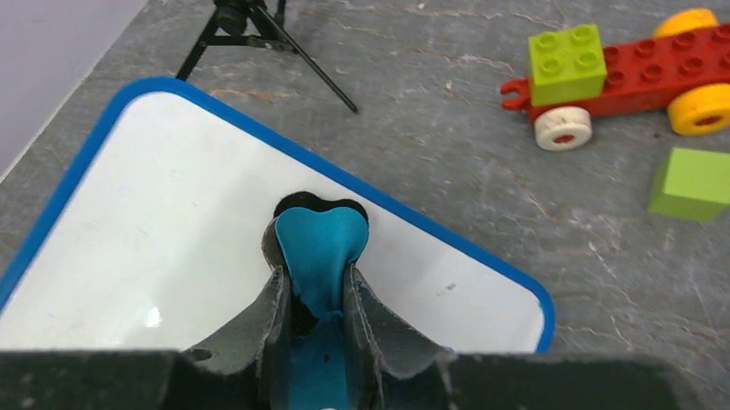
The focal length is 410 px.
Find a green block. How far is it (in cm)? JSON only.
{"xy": [693, 184], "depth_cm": 18.9}
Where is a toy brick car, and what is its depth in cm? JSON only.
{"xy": [629, 71], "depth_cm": 21.3}
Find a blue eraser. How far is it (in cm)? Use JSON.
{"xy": [320, 250], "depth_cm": 13.8}
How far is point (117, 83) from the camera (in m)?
0.421
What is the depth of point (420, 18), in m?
0.308
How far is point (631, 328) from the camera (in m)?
0.200
